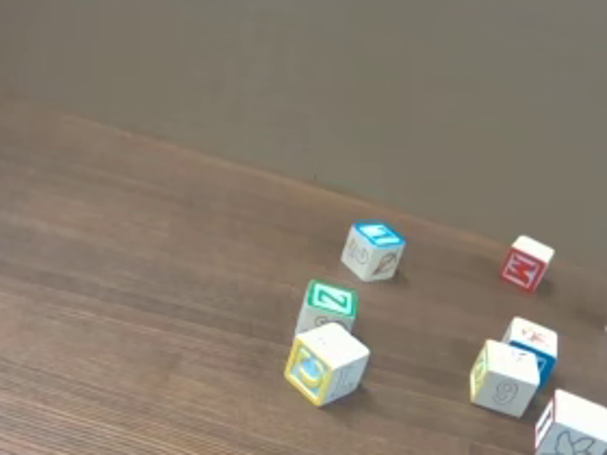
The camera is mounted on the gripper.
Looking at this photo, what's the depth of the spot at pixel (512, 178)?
Estimated at 0.608 metres.
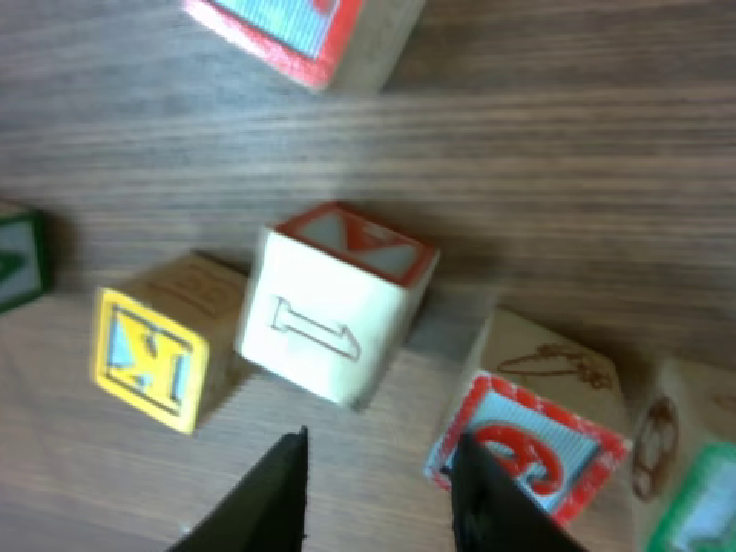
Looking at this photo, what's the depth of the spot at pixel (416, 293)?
Estimated at 0.099 metres.
